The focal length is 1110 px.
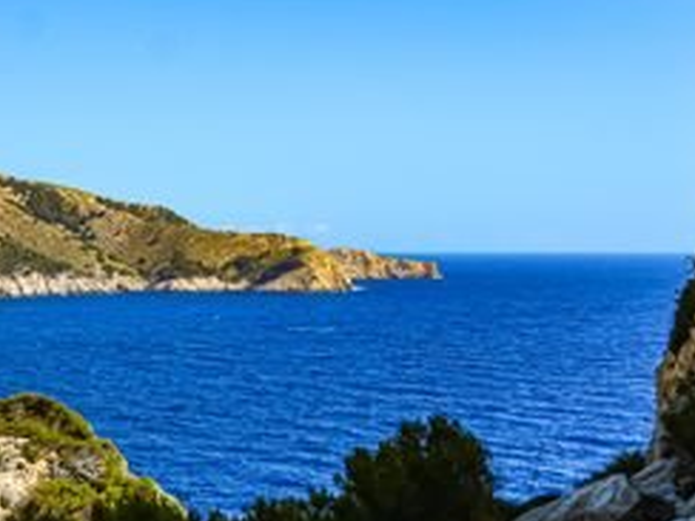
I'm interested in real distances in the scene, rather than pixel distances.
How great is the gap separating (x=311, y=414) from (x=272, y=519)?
2320 inches

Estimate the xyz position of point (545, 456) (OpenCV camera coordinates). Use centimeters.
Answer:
(1008, 1003, 5945)

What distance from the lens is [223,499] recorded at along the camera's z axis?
56.2 meters

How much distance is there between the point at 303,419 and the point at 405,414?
7283 mm

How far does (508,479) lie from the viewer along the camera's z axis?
53882 mm

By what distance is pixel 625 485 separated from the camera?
71.5 feet

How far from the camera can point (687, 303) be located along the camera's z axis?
31.8 m

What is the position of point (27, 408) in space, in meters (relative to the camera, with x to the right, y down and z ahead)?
(-17.03, 7.82, 58.37)

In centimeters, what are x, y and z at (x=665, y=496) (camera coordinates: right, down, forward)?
(572, 425, 2122)

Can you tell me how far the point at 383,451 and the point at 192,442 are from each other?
167 feet

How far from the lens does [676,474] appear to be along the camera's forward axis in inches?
881

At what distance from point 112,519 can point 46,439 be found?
33310 millimetres

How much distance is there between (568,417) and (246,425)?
832 inches

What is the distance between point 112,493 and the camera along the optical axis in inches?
1527

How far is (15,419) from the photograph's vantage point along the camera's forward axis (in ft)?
184

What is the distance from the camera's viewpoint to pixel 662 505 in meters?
20.8

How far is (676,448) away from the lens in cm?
2478

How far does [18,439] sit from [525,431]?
2976 centimetres
